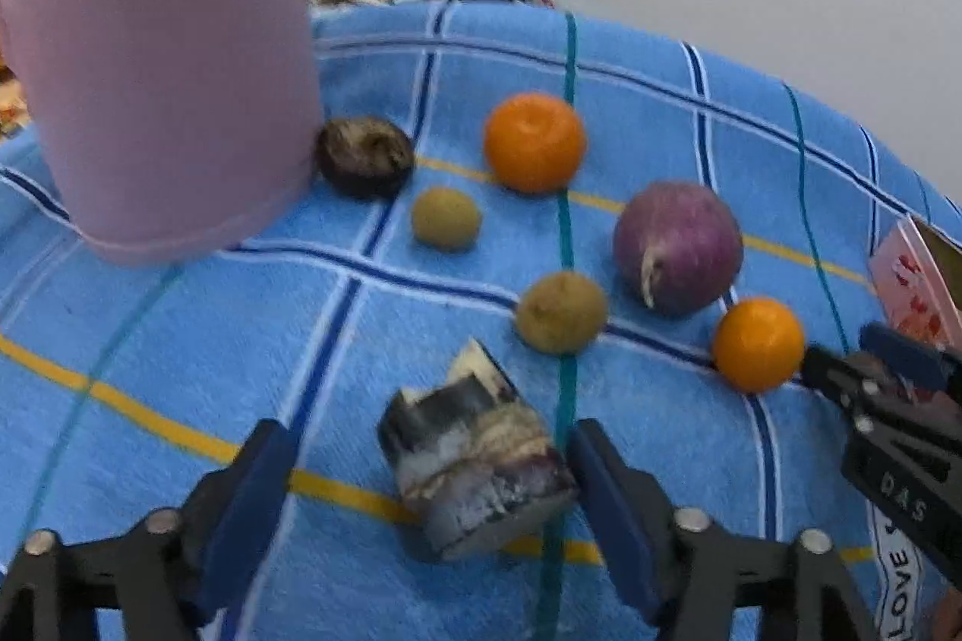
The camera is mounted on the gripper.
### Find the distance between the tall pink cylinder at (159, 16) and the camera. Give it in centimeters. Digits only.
10.8

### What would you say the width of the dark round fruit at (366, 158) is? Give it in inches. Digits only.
1.7

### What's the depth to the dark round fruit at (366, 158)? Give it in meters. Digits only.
0.185

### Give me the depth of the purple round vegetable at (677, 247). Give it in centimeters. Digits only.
13.9

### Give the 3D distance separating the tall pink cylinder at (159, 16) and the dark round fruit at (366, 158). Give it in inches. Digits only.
4.0

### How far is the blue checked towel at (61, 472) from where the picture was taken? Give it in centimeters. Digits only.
10.9

